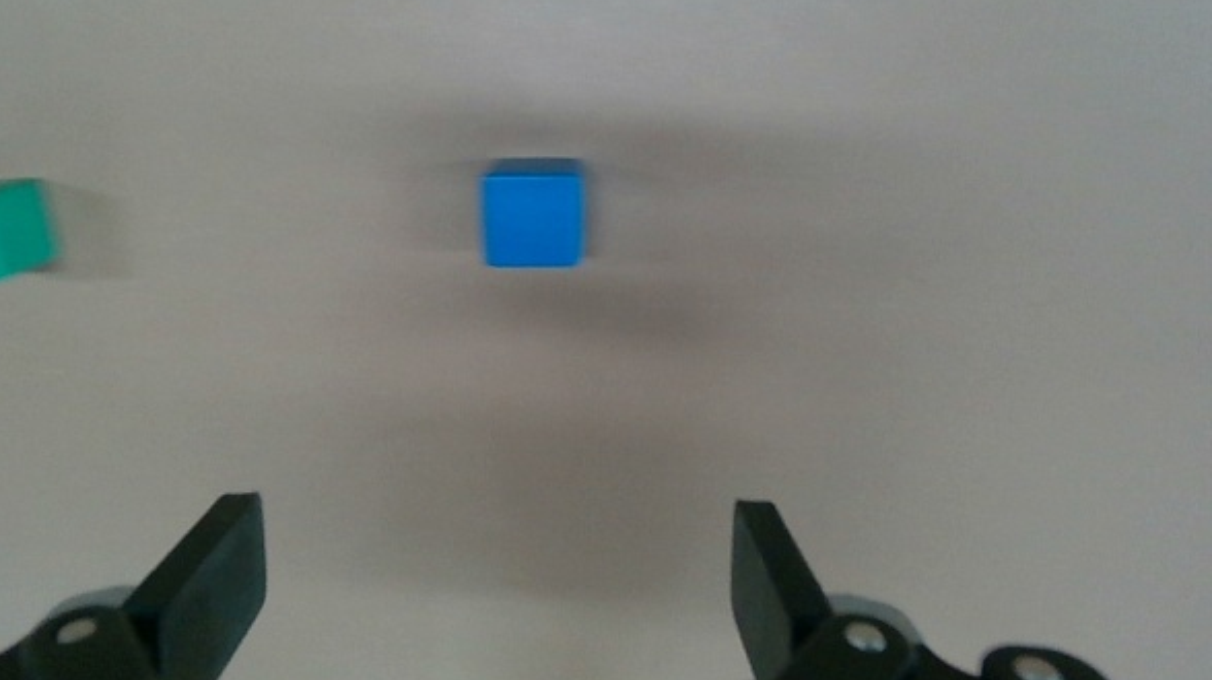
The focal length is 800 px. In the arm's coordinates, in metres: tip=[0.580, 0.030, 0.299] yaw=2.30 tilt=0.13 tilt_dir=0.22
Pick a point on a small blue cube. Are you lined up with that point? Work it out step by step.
Small blue cube: pixel (532, 196)
Where the gripper would land: (562, 229)
Offset right in the picture ≈ -0.014 m
Offset up in the picture ≈ 0.017 m
Picture right, in the arm's axes = (cos(yaw), sin(yaw)) = (cos(2.30), sin(2.30)) = (-0.666, 0.746)
Picture up, in the arm's axes = (-sin(yaw), cos(yaw)) = (-0.746, -0.666)
Move = offset right × picture right + offset up × picture up = -0.014 × (-0.666, 0.746) + 0.017 × (-0.746, -0.666) = (-0.003, -0.022) m
Goal = tip + move = (0.580, 0.030) + (-0.003, -0.022) = (0.577, 0.008) m
Distance to move = √((-0.003)² + (-0.022)²) = 0.022 m
Lined up (within 0.02 m)? 0.022 ≥ 0.02, so no
